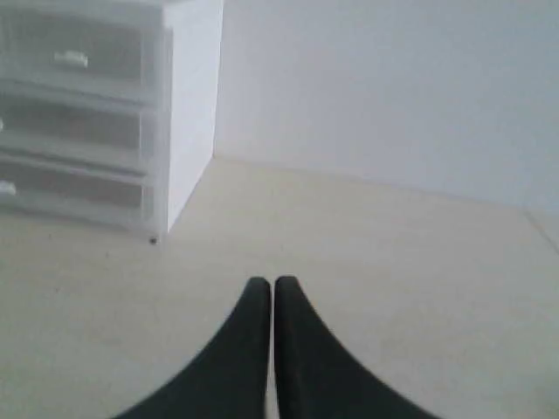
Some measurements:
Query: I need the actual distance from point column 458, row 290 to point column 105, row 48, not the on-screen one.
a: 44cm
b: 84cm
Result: a: 44cm
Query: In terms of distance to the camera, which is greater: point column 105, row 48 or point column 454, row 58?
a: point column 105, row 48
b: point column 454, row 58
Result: b: point column 454, row 58
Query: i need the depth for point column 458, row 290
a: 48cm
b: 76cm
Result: a: 48cm
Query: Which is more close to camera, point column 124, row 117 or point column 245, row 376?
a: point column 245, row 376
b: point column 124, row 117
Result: a: point column 245, row 376
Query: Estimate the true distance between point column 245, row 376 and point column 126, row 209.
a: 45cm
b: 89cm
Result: a: 45cm
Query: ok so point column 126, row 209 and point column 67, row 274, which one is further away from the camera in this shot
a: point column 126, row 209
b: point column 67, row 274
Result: a: point column 126, row 209
